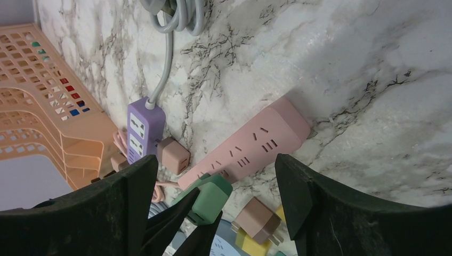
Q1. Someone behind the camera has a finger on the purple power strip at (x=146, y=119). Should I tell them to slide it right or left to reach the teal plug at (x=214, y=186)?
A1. Right

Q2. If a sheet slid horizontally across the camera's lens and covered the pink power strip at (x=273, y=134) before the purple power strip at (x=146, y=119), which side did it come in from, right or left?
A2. Right

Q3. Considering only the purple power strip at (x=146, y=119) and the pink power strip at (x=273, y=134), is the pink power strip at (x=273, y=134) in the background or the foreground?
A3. The foreground

